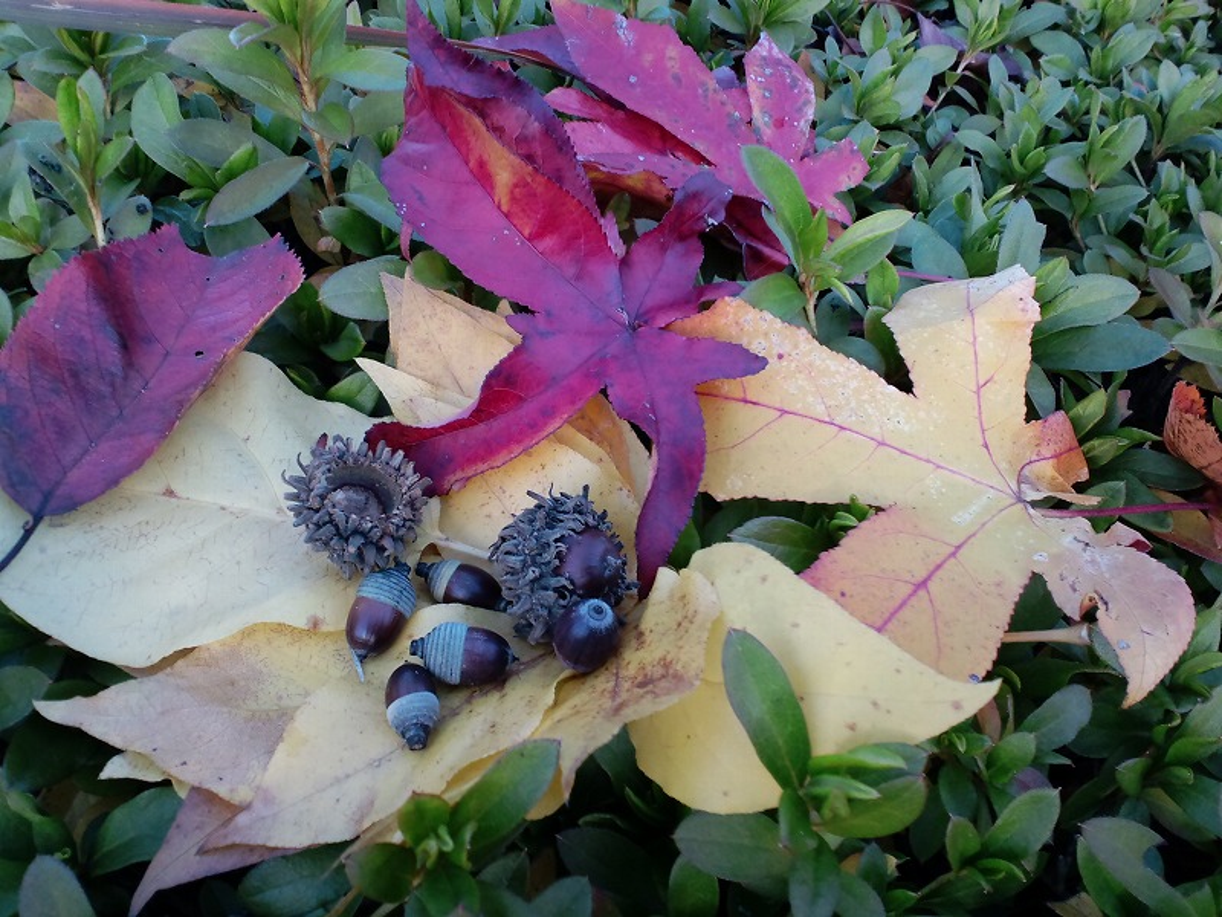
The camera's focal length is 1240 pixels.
is the dried leaf at (555, 271) thinner than 2 inches across
Answer:
no
how big is the striped acorn at (379, 613) lengthwise
Round it. Tell me briefly.
Answer:
Somewhere around 1 inch.
Range to the striped acorn at (379, 613)? Round it. Tell me briefly.
Answer:
Roughly 10 inches from the viewpoint.
Tell me the distance from the viewpoint to the spiky acorn cup at (558, 561). Round it. Tell me briefly.
Answer:
10 inches or so.
